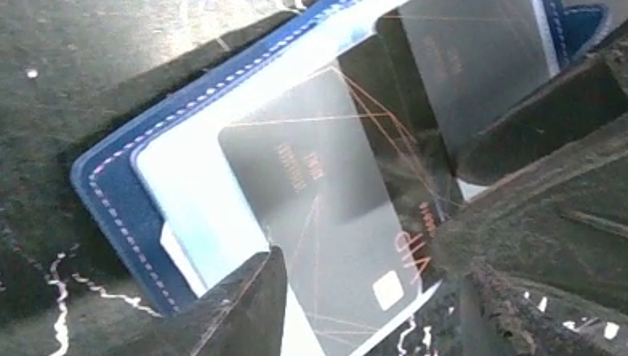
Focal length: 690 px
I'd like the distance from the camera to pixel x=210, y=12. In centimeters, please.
18.0cm.

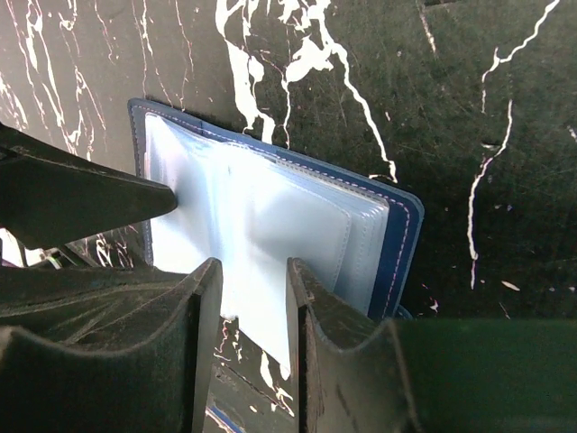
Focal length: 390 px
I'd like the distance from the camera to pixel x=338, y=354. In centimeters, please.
5.5cm.

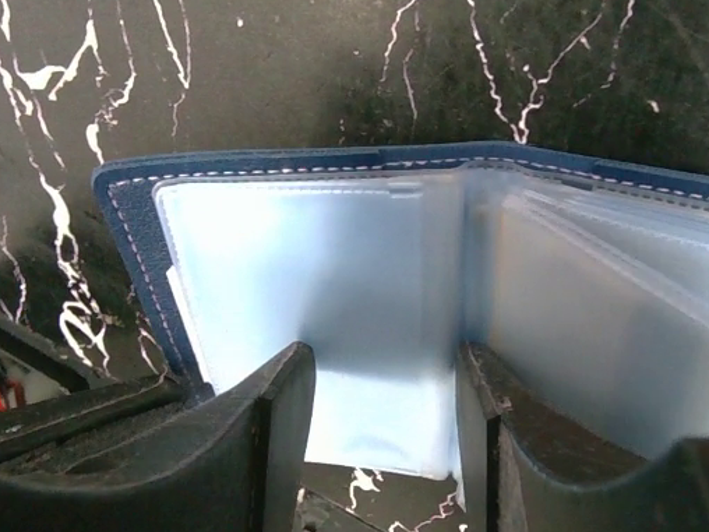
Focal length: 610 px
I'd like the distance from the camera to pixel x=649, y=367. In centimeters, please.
11.5cm.

